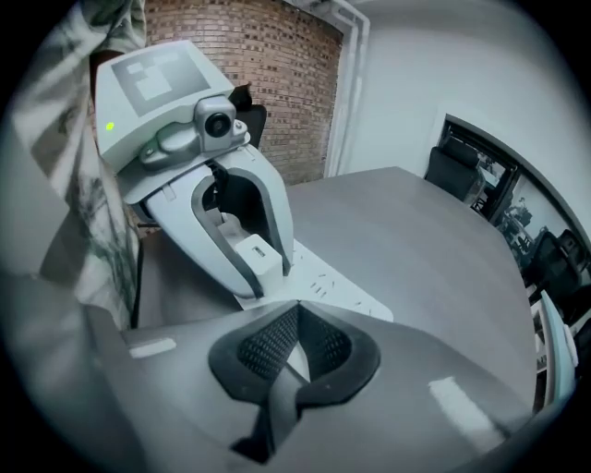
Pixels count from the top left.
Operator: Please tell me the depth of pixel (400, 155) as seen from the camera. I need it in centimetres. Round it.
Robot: 107
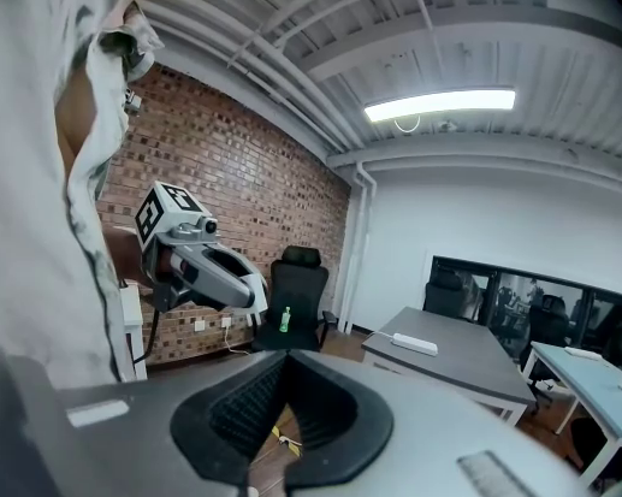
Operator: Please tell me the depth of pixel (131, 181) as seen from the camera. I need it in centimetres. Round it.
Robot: 75
